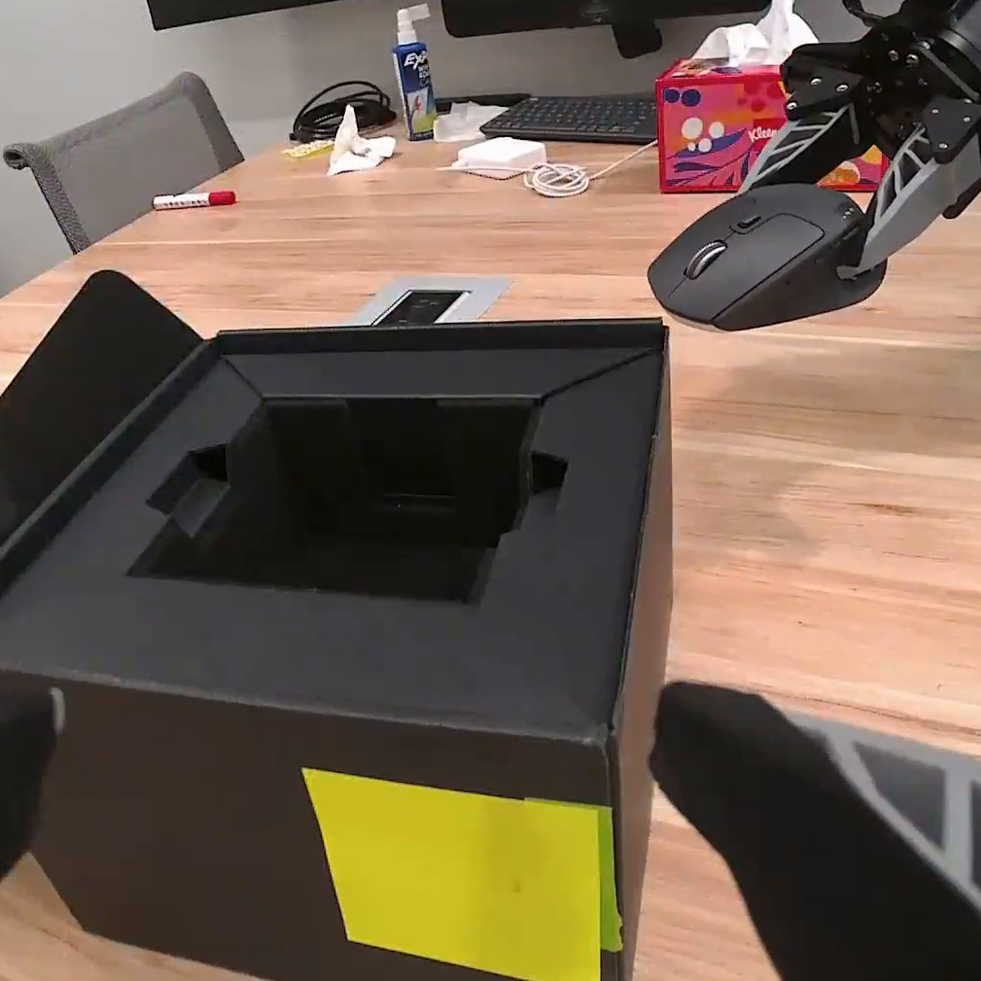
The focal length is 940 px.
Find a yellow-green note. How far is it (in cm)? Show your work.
Location: (466, 877)
Edges: (329, 868), (615, 904)
Size in pixels = sqrt((615 - 329)^2 + (904 - 868)^2) = 288 px
Actual size ≈ 8.0 cm
Depth = focal length * actual size / size in pixels = 940 * 8.0 / 288 = 26.1 cm
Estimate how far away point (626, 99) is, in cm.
135.0
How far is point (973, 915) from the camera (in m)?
0.06
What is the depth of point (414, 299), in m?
0.85
